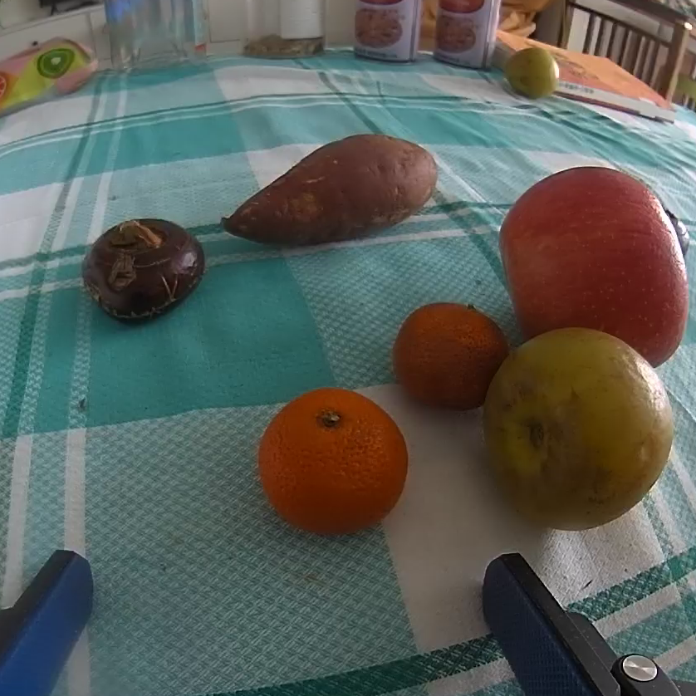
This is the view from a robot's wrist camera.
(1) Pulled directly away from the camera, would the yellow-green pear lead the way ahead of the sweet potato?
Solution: no
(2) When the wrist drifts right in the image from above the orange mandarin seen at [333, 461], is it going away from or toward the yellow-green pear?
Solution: toward
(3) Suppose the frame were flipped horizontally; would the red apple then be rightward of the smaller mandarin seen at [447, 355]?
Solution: no
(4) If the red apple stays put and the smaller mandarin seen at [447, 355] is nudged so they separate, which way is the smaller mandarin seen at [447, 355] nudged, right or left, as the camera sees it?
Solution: left
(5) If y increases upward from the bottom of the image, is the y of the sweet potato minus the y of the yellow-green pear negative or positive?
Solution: positive
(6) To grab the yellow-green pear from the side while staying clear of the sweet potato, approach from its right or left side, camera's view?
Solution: right
